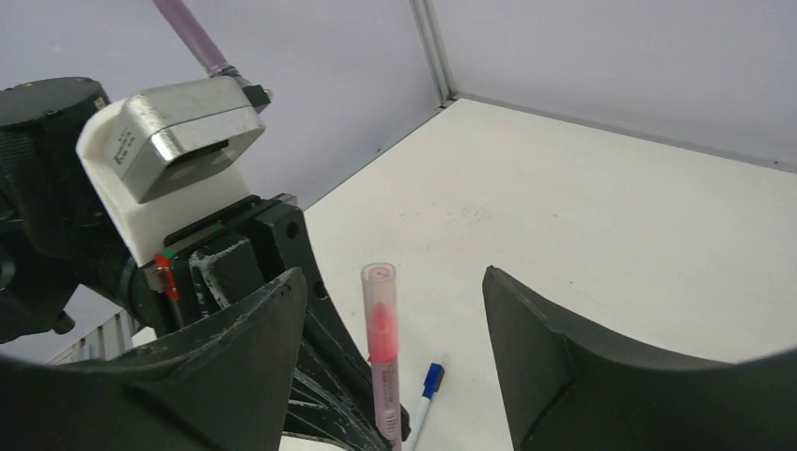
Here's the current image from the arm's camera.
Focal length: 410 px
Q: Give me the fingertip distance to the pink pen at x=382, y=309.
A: 12 mm, roughly.
